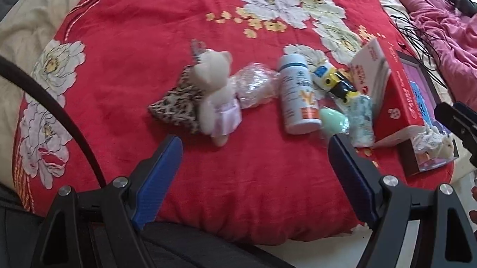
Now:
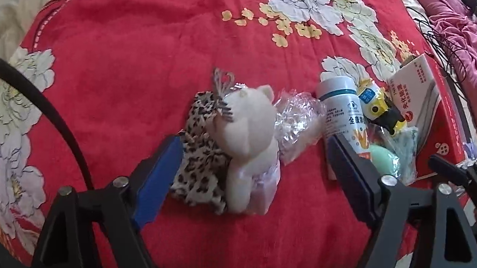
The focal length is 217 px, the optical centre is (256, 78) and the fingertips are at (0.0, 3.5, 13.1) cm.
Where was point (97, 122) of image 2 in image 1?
[115, 86]
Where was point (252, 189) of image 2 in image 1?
[216, 116]
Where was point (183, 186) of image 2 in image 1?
[172, 113]
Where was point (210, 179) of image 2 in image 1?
[188, 104]
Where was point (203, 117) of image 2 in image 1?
[188, 76]
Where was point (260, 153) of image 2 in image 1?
[220, 89]
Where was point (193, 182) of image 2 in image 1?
[178, 110]
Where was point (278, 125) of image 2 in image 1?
[237, 81]
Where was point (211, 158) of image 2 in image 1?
[191, 97]
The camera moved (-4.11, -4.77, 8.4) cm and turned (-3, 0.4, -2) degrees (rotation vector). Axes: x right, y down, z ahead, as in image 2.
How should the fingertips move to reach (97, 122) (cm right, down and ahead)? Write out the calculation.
Match in image 1: (115, 86)
Lens distortion: too large to triangulate
Estimated depth ~ 14.8 cm
Right of the camera ~ -13.9 cm
Down from the camera ~ 3.9 cm
Offset = (right, down, depth) - fingertips = (-13.9, 3.9, 14.8) - (0.0, 3.5, 13.1) = (-13.9, 0.4, 1.7) cm
Is that point where the fingertips would close? no
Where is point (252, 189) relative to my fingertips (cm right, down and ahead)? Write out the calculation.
Match in image 1: (216, 116)
Lens distortion: too large to triangulate
Estimated depth ~ 13.2 cm
Right of the camera ~ -0.3 cm
Down from the camera ~ 7.4 cm
Offset = (right, down, depth) - fingertips = (-0.3, 7.4, 13.2) - (0.0, 3.5, 13.1) = (-0.3, 3.9, 0.1) cm
Is that point where the fingertips would close? no
